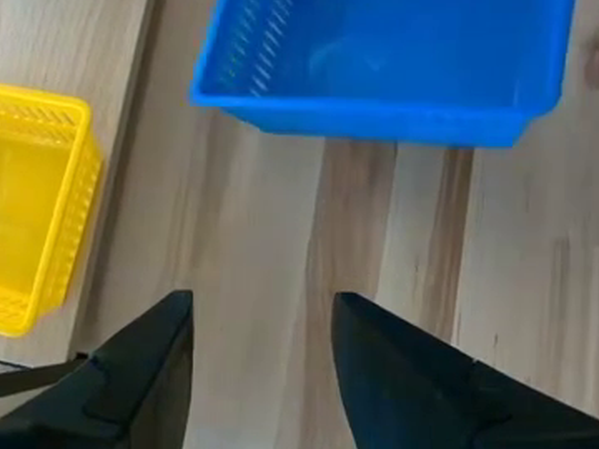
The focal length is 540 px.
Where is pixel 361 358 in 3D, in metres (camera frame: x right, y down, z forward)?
(0.010, 0.022, 0.091)

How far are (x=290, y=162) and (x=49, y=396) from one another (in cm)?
29.0

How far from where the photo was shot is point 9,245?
0.973 ft

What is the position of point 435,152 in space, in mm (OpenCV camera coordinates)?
(81, -44, 342)

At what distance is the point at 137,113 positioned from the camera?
35.0 cm

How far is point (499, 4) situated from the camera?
347mm

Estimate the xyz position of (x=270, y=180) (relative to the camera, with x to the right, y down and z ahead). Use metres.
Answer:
(-0.019, -0.028, 0.341)

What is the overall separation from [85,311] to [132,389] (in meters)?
0.291

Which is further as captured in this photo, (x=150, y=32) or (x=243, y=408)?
(x=150, y=32)

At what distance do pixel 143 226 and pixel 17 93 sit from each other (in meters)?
0.116

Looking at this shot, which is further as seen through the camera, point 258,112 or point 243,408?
point 243,408

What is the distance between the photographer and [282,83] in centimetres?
35.2

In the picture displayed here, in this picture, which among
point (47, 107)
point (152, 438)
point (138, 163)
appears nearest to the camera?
point (152, 438)

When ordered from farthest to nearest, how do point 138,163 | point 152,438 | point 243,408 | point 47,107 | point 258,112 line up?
1. point 138,163
2. point 243,408
3. point 258,112
4. point 47,107
5. point 152,438

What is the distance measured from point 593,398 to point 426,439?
29.1cm

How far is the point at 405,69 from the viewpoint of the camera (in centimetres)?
34.7

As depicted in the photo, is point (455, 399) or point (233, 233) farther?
point (233, 233)

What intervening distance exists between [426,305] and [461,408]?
26.8cm

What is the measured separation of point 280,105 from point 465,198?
0.131m

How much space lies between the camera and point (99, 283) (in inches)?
13.04

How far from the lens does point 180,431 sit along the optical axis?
3.39 inches

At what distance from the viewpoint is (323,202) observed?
1.108ft

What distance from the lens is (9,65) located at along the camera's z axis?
1.040 ft
